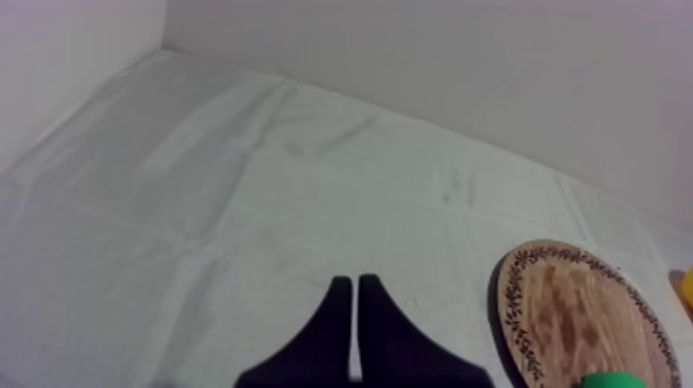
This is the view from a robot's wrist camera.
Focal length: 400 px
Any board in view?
Yes.

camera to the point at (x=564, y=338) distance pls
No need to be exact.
340 mm.

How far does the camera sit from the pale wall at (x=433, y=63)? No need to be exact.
611 mm.

